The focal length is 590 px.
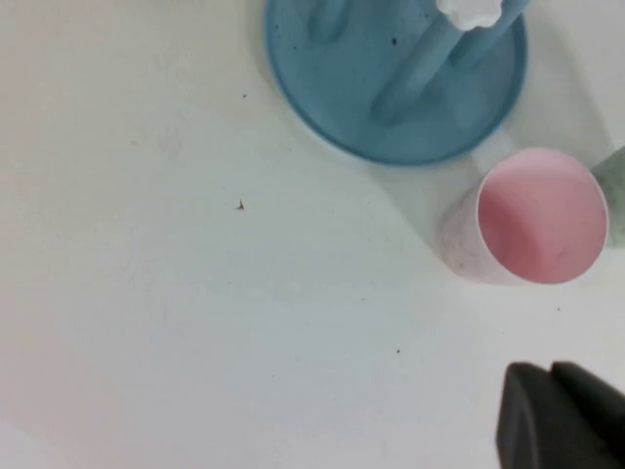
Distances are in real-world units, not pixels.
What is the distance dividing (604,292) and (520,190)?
11.1 centimetres

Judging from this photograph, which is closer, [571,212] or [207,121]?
[571,212]

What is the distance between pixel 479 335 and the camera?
15.88 inches

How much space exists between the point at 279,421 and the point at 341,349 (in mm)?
60

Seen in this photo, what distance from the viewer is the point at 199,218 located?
0.386 metres

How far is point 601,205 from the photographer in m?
0.337

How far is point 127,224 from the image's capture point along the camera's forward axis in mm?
379

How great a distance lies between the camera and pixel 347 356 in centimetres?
38.7

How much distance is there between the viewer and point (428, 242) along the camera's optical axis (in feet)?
1.342

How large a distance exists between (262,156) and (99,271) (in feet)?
0.420

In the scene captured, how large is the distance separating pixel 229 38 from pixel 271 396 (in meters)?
0.241

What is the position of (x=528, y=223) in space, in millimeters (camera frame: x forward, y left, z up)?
(394, -144, 16)

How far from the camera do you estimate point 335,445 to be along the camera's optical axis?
0.376 meters

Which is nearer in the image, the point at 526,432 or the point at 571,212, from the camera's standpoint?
the point at 526,432

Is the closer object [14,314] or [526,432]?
[526,432]

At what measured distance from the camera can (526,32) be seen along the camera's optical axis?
0.445 metres

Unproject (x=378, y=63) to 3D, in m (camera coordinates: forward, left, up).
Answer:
(0.421, -0.048, 0.131)

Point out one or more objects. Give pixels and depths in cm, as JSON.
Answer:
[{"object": "pink cup", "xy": [538, 216], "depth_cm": 38.6}]
